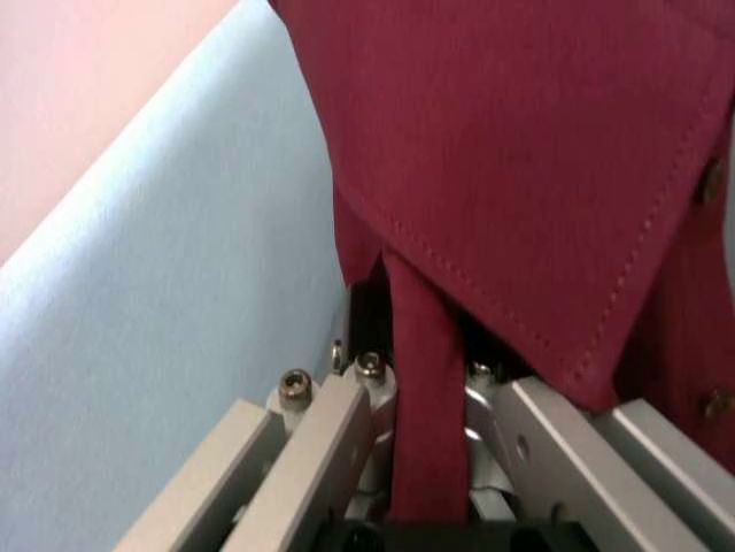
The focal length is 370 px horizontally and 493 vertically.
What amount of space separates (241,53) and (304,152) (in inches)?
5.91

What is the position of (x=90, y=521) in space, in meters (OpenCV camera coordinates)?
(-0.271, 0.179, 0.366)

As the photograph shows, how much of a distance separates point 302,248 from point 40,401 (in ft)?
1.20

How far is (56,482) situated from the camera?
0.35 m

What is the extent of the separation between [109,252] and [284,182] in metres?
0.27

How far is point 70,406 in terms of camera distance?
36.2 cm

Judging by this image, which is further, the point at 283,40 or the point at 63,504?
the point at 283,40

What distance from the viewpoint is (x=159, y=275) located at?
43.8 cm

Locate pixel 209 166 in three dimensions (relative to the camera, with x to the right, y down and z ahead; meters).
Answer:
(-0.210, -0.115, 0.503)

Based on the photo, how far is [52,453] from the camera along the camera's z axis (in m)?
0.35

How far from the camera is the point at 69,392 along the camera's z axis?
362mm

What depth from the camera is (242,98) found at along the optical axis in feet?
1.82

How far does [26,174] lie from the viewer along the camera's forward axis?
0.43 metres

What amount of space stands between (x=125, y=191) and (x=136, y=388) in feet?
0.56

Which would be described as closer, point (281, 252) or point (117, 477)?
point (117, 477)

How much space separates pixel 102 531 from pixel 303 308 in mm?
336

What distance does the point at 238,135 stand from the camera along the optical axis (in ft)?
1.78

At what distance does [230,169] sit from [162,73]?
0.18 meters

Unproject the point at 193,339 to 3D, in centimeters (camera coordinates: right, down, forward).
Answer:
(-21.4, 5.6, 46.4)

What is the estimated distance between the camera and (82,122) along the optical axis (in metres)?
0.48

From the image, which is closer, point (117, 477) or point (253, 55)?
point (117, 477)
